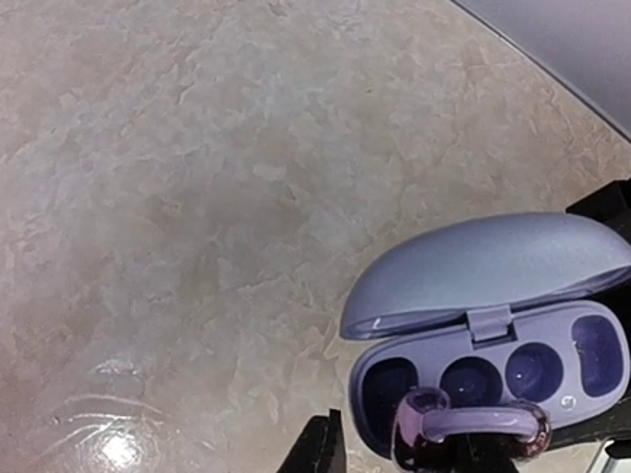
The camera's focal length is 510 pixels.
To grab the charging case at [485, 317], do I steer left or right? Looks like right.
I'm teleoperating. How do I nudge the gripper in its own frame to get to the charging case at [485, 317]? It's 1.7 cm right, 2.1 cm up and 1.2 cm forward in the gripper's frame.
